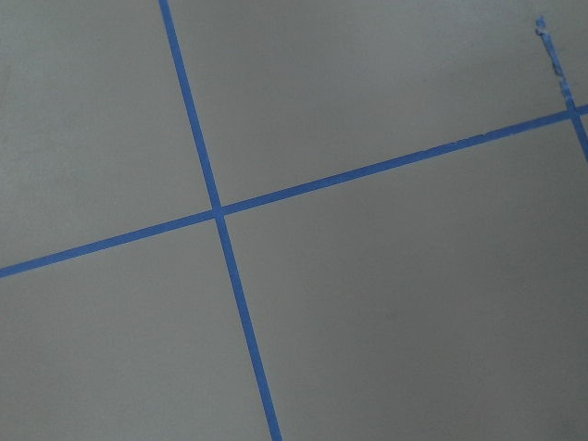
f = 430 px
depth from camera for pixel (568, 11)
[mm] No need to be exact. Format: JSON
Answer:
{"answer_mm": 477}
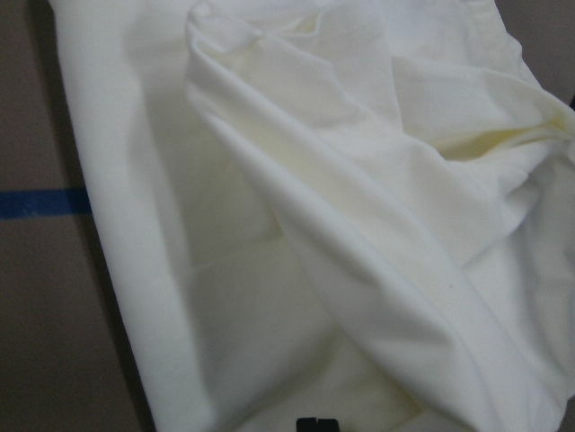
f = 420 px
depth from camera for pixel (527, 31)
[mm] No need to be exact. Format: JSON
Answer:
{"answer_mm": 336}
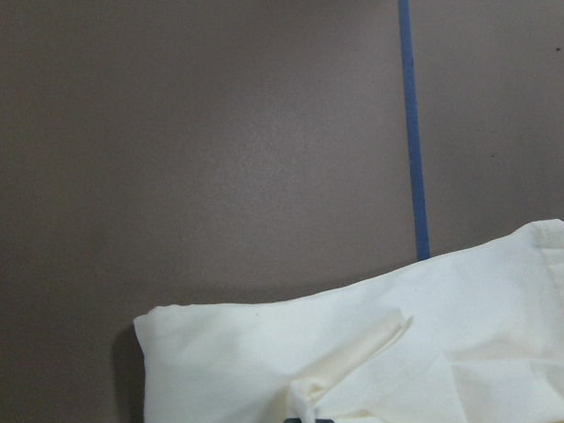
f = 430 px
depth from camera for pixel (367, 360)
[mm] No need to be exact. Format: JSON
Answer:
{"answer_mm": 202}
